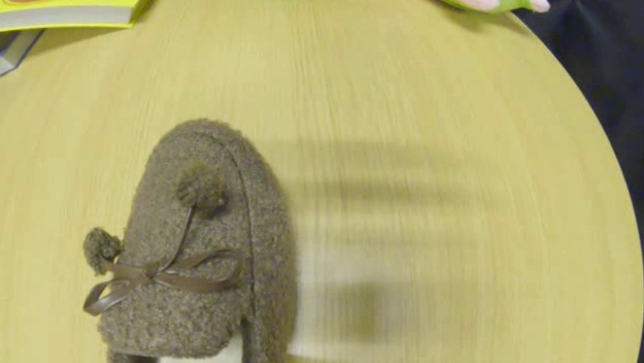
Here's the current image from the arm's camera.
Comparing how far the surface at (69,127) and the surface at (294,218) are from the camera, the nearer is the surface at (294,218).
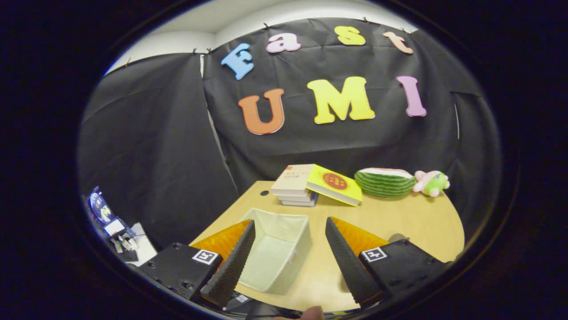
Comparing how far the watermelon plush seen at (385,182) and the wooden table seen at (399,218) are from the camera, the nearer is the wooden table.
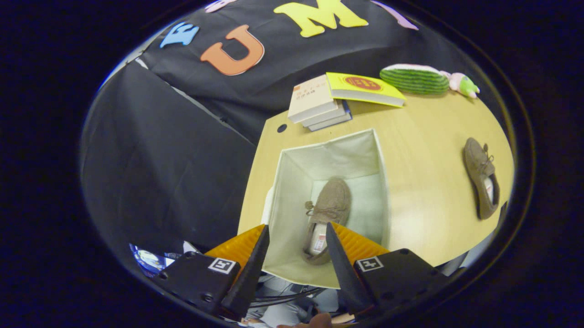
Comparing how far the yellow book seen at (365,88) and the open fabric box seen at (292,182) are from the camera, the nearer is the open fabric box.
